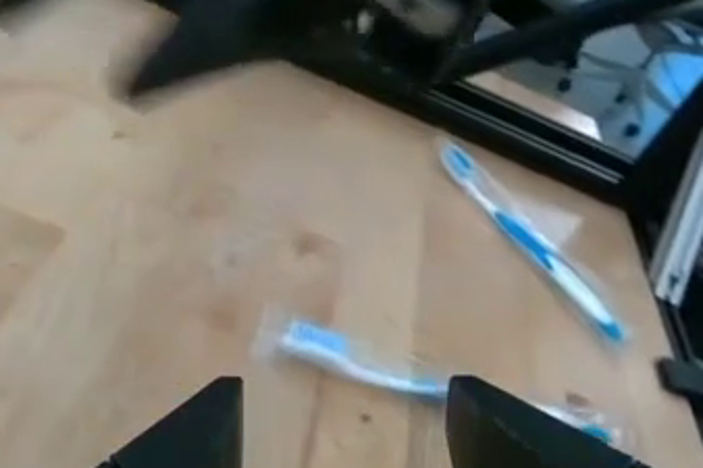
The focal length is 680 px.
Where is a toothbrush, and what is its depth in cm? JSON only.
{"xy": [466, 171], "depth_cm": 50.8}
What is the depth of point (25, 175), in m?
0.348
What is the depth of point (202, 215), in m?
0.376
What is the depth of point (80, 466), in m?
0.250
